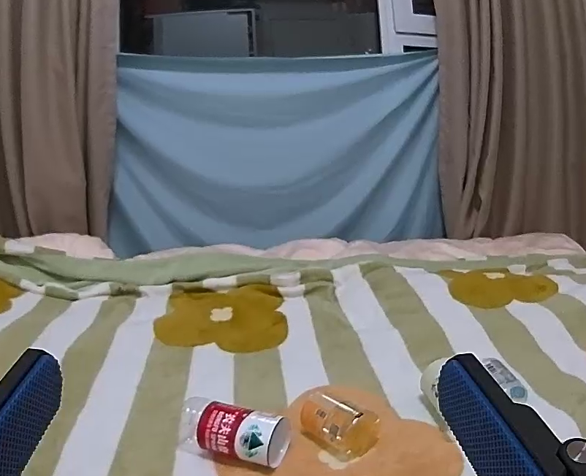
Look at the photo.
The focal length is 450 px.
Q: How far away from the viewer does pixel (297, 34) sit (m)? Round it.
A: 1.4
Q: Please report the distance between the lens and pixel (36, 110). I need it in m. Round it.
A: 1.0
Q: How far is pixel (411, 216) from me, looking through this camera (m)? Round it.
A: 1.5
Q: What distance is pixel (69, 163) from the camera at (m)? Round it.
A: 1.1
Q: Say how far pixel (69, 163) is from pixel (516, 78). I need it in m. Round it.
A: 1.4
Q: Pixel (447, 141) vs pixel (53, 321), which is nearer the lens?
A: pixel (53, 321)
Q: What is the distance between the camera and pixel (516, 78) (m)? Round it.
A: 1.2
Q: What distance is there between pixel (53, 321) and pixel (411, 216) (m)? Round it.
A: 1.2
